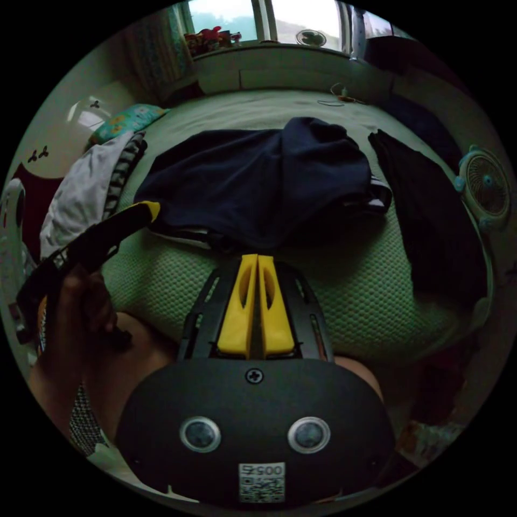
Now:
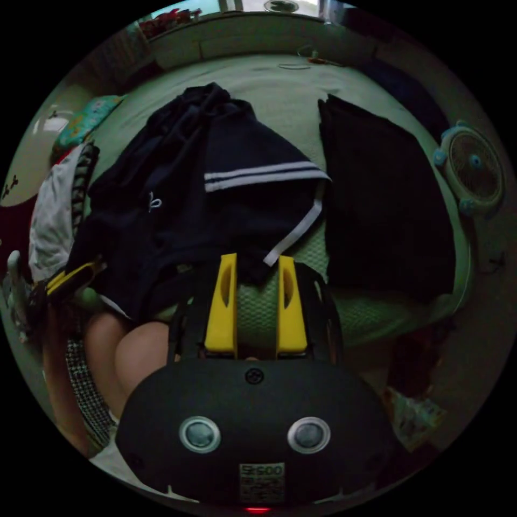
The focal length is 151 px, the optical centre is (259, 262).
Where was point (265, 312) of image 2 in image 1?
[367, 319]
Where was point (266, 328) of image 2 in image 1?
[364, 340]
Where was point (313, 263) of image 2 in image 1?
[401, 269]
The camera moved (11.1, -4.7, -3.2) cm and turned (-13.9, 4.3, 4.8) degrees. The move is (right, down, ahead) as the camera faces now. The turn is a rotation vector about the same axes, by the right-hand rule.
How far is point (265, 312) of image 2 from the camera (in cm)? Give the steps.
Match in image 1: (367, 319)
Lens distortion: too large to triangulate
Depth: about 19.5 cm
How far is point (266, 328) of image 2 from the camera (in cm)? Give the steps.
Match in image 1: (364, 340)
Lens distortion: too large to triangulate
Depth: about 19.9 cm
